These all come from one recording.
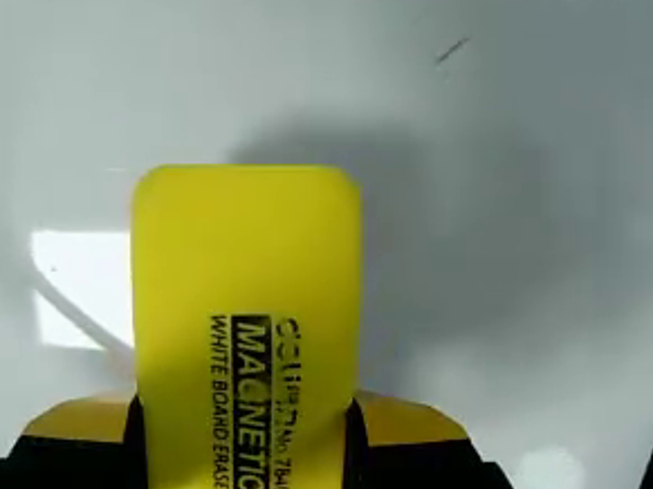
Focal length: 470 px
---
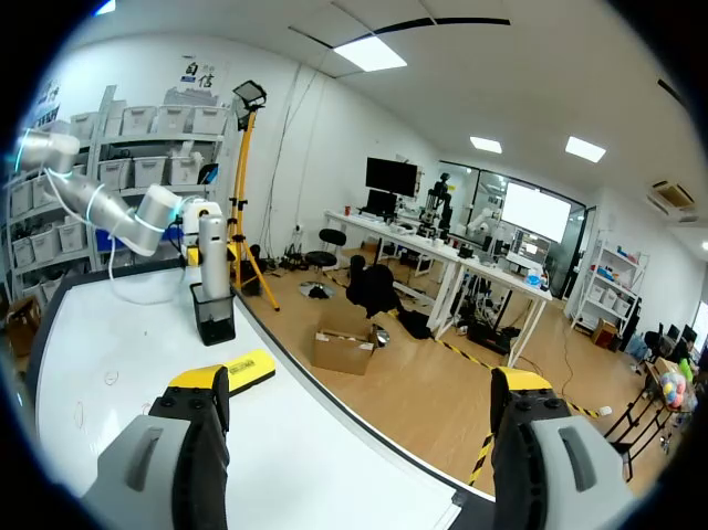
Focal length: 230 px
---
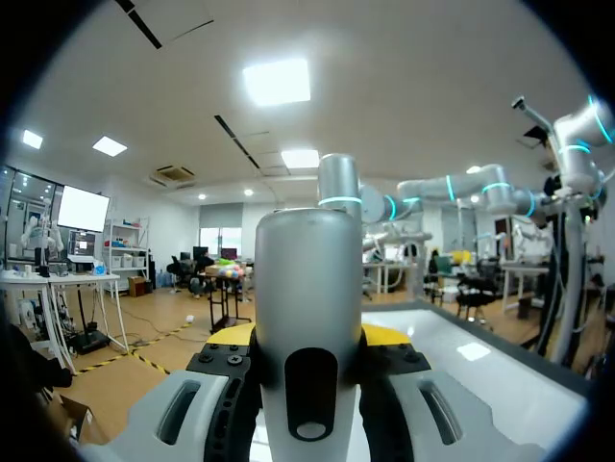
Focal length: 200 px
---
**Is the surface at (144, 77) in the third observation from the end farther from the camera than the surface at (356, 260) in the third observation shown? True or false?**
True

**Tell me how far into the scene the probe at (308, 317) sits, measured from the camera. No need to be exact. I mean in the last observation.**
Around 7 cm

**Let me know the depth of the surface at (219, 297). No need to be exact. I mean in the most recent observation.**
Around 356 cm

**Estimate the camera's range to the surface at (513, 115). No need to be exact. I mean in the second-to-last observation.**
Around 216 cm

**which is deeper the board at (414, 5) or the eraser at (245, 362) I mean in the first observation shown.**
The board

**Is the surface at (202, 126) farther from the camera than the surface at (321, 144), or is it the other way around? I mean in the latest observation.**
The surface at (321, 144)

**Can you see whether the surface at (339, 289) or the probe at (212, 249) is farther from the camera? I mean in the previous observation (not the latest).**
The surface at (339, 289)

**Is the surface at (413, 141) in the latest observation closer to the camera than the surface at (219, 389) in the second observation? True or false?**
False

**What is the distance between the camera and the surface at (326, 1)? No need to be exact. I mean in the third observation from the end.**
Around 14 cm

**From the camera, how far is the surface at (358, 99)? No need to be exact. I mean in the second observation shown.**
Around 287 cm

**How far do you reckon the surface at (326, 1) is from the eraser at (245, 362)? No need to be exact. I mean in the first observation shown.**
Around 12 cm

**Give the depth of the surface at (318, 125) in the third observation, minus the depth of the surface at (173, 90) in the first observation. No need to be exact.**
225 cm

